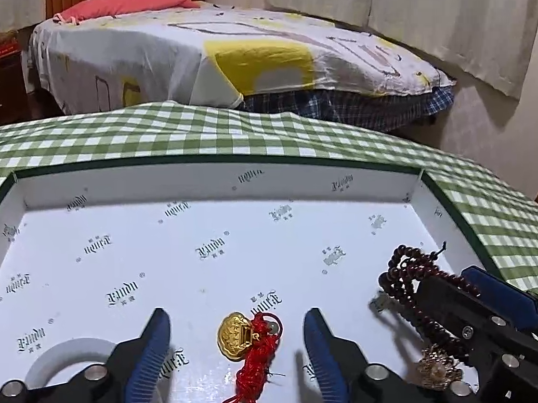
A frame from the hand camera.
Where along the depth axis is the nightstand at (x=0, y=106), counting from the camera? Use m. 1.238 m
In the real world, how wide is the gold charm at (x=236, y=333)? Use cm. 1.7 cm
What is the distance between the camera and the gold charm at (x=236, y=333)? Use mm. 128 mm
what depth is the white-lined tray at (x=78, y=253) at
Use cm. 16.1 cm
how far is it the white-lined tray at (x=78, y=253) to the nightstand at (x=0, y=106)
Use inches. 76.0 in
